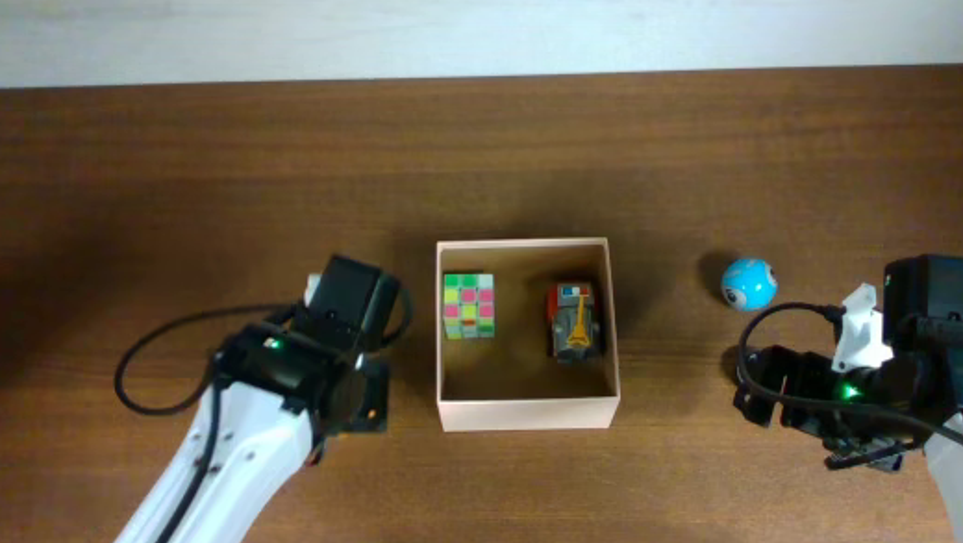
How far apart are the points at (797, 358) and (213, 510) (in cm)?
46.9
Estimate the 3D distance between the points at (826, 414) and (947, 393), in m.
0.168
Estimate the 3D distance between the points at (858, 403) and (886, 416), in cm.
3.0
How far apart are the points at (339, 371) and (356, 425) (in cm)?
17.6
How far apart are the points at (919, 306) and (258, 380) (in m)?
0.454
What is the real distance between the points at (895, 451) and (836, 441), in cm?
5.5
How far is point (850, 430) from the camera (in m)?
0.657
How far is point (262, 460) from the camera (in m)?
0.494
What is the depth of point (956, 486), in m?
0.500
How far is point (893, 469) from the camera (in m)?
0.712
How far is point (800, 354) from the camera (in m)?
0.692
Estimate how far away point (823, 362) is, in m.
0.689
